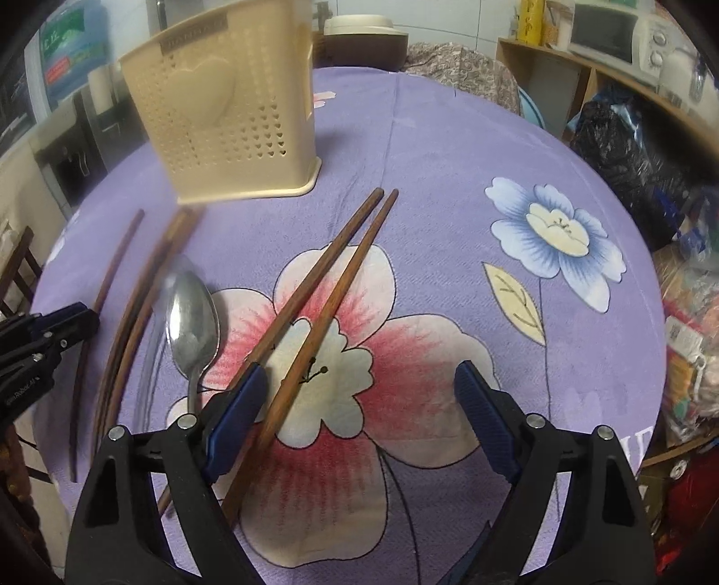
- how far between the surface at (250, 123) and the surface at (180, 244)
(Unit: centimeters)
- Approximately 10.1 cm.
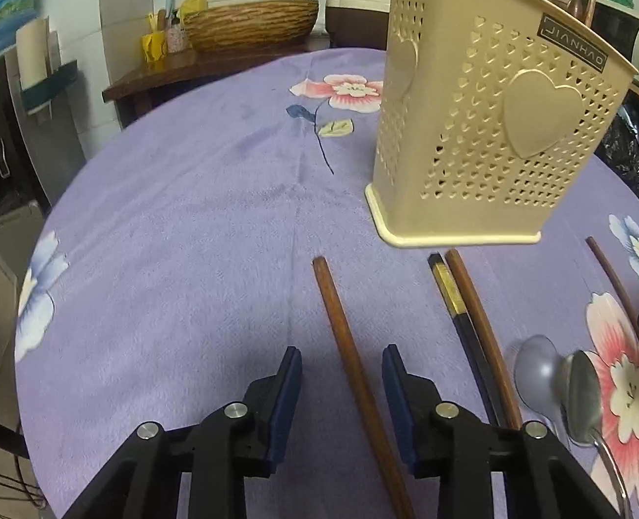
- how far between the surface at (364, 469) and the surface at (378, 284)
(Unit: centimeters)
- Approximately 9.1 cm.
